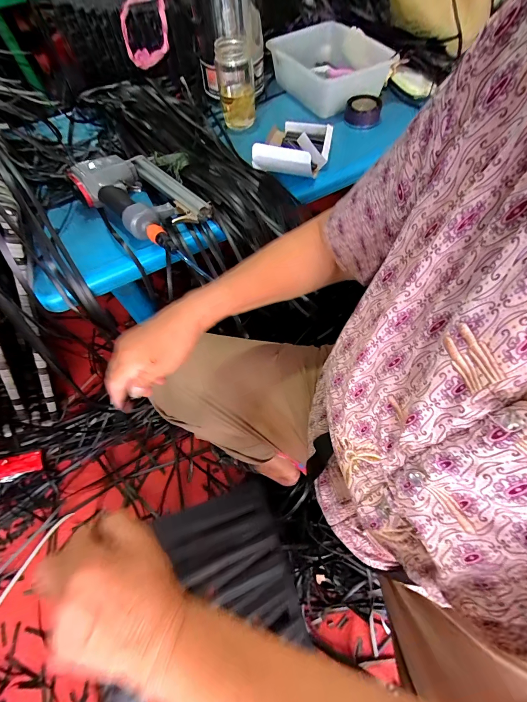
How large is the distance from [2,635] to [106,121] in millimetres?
1215

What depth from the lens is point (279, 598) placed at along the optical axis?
31.1 centimetres

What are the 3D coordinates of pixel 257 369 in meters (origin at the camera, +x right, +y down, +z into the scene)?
(-0.010, 0.029, 0.460)

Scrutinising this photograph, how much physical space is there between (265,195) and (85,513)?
88.7cm

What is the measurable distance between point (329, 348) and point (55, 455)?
84.4cm

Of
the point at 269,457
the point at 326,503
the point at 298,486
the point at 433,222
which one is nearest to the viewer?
the point at 433,222

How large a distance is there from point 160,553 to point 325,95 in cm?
92.5

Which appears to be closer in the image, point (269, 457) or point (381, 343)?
point (381, 343)

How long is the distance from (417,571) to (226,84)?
879 millimetres

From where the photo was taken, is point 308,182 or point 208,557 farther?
point 308,182

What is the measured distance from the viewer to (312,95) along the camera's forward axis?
701 millimetres

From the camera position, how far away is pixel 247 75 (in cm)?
63.7

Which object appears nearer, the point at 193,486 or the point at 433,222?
the point at 433,222

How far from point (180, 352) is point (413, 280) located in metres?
0.24

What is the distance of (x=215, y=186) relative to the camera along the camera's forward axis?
56.7 centimetres

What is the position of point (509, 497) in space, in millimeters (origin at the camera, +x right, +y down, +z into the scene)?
(136, 81, 161)

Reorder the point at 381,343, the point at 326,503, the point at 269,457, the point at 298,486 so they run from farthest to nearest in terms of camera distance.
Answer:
the point at 298,486, the point at 269,457, the point at 326,503, the point at 381,343

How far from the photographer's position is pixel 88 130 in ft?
2.35

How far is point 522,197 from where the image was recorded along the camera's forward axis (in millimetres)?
151

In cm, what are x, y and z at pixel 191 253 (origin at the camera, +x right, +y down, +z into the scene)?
(-13.4, -18.2, 54.4)

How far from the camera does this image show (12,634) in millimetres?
674

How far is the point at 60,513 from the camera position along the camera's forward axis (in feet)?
2.56

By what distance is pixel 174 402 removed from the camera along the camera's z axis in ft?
1.60
